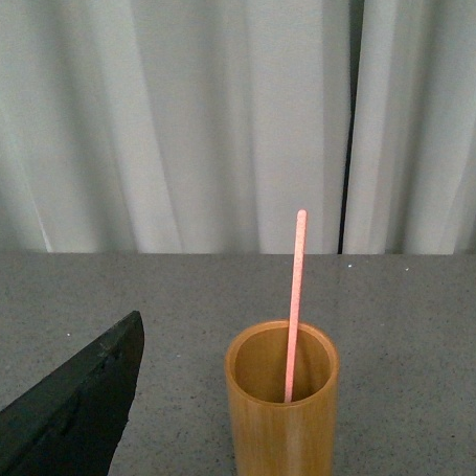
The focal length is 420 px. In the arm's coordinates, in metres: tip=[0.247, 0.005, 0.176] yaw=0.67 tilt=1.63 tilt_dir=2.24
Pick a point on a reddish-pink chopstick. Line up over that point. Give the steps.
Reddish-pink chopstick: pixel (301, 219)
Spot straight below the gripper: below the picture
Gap right in the picture ≈ 0.010 m
Gap up in the picture ≈ 0.201 m
Picture right, in the arm's axes = (cos(yaw), sin(yaw)) = (cos(0.67), sin(0.67)) = (0.784, 0.621)
Picture up, in the arm's axes = (-sin(yaw), cos(yaw)) = (-0.621, 0.784)
Move = gap right × picture right + gap up × picture up = 0.010 × (0.784, 0.621) + 0.201 × (-0.621, 0.784) = (-0.117, 0.164) m
New position = tip + move = (0.247, 0.005) + (-0.117, 0.164) = (0.130, 0.169) m
Distance to move = √((-0.117)² + 0.164²) = 0.201 m
Lined up before moving (within 0.02 m)? 0.201 ≥ 0.02, so no
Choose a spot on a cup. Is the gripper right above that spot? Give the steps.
Cup: pixel (284, 438)
Spot straight below the gripper: below the picture
Gap right in the picture ≈ -0.006 m
Gap up in the picture ≈ 0.102 m
Picture right, in the arm's axes = (cos(yaw), sin(yaw)) = (cos(0.67), sin(0.67)) = (0.784, 0.621)
Picture up, in the arm's axes = (-sin(yaw), cos(yaw)) = (-0.621, 0.784)
Move = gap right × picture right + gap up × picture up = -0.006 × (0.784, 0.621) + 0.102 × (-0.621, 0.784) = (-0.068, 0.076) m
New position = tip + move = (0.247, 0.005) + (-0.068, 0.076) = (0.179, 0.081) m
Distance to move = √((-0.068)² + 0.076²) = 0.102 m
Lined up (within 0.02 m)? 0.102 ≥ 0.02, so no
